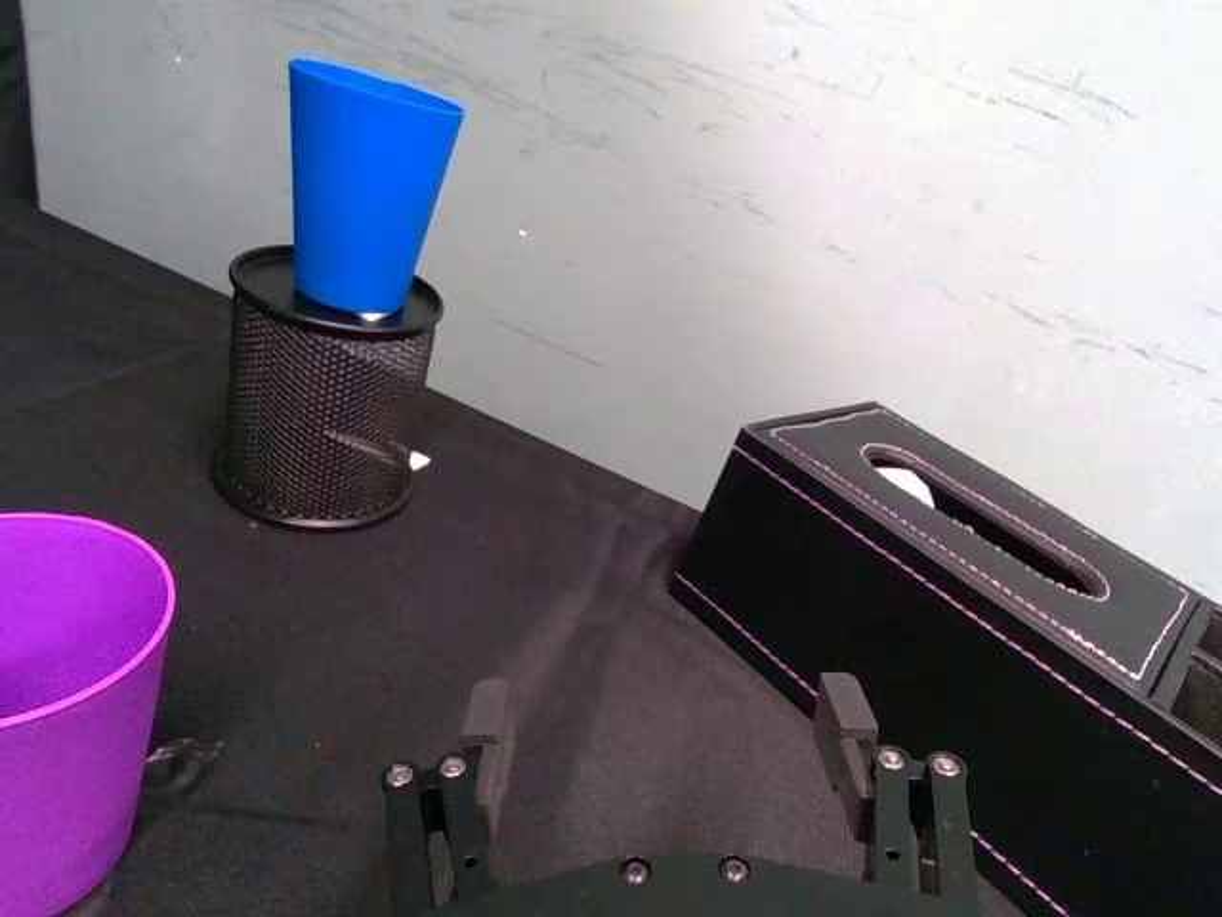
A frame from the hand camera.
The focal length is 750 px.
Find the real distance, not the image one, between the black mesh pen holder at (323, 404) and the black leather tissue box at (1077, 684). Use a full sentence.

In the real scene, the black mesh pen holder at (323, 404) and the black leather tissue box at (1077, 684) are separated by 28.6 centimeters, point to point.

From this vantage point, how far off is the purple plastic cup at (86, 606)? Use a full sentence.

From the look of it, the purple plastic cup at (86, 606) is 19.0 centimeters from the camera.

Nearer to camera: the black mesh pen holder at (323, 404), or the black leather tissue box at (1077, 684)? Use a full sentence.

In the comparison between the black mesh pen holder at (323, 404) and the black leather tissue box at (1077, 684), the closer to the camera is the black leather tissue box.

